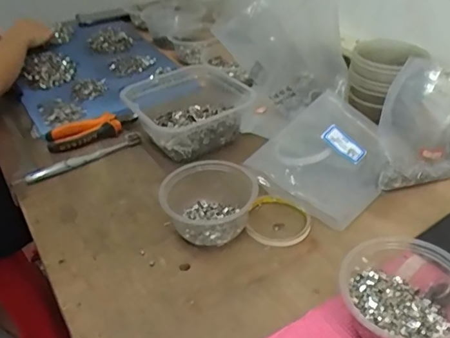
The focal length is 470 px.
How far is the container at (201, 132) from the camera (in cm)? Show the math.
Opposite edges: (149, 137), (252, 88)
True size across the line of sight ~ 18.2 cm
Size in pixels = sqrt((252 - 149)**2 + (137 - 88)**2) = 114 px
Depth = focal length * true size / size in pixels = 470 * 18.2 / 114 = 75.0 cm
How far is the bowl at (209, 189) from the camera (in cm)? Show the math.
Opposite edges: (158, 194), (258, 194)
True size across the line of sight ~ 12.3 cm
Size in pixels = 258 - 158 = 100 px
Depth = focal length * true size / size in pixels = 470 * 12.3 / 100 = 57.8 cm
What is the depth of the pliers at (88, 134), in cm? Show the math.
Opposite edges: (47, 142), (121, 122)
True size across the line of sight ~ 12.6 cm
Size in pixels = sqrt((121 - 47)**2 + (142 - 122)**2) = 77 px
Depth = focal length * true size / size in pixels = 470 * 12.6 / 77 = 76.9 cm
